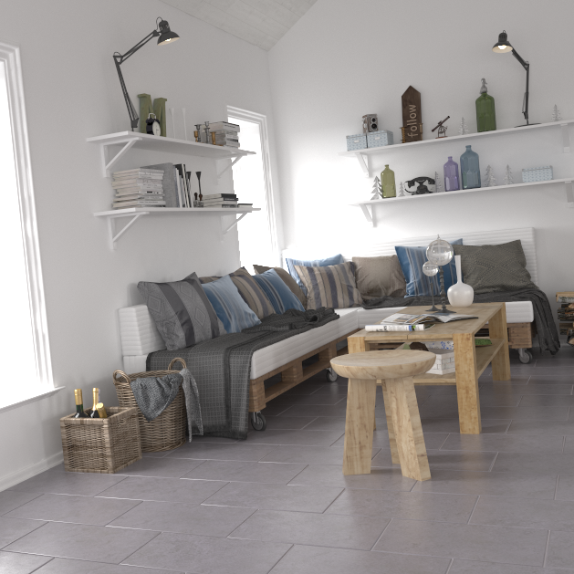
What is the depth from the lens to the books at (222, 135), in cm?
576.8
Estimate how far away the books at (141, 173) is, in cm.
472.0
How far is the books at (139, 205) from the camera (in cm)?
473.2
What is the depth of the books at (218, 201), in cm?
562.5
